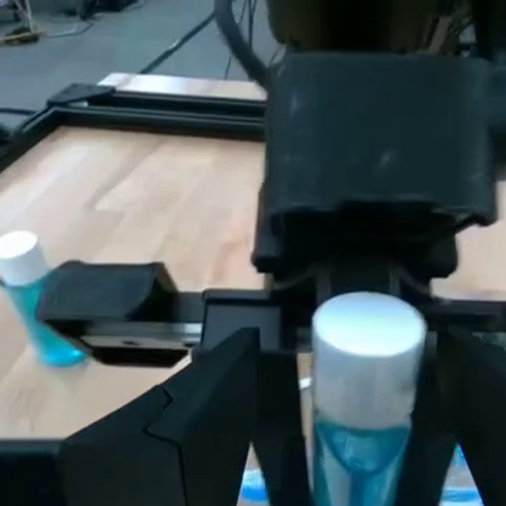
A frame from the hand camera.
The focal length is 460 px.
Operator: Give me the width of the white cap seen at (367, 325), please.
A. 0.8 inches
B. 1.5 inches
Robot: A. 0.8 inches
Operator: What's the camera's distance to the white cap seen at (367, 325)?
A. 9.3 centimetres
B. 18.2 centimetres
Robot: A. 9.3 centimetres
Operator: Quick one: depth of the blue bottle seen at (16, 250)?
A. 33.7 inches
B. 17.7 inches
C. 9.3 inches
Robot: C. 9.3 inches
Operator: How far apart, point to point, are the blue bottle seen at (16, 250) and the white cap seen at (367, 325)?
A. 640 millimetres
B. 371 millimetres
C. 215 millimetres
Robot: C. 215 millimetres
